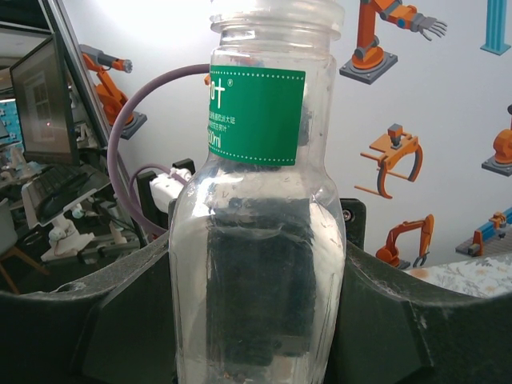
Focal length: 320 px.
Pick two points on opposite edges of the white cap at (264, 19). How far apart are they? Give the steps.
Physical span ≈ 3.8 cm
Opposite edges: (210, 19), (343, 19)
Span in the image = 343 - 210 = 133 px
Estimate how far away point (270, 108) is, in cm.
8.7
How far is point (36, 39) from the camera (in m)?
0.642
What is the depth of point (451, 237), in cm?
82.9
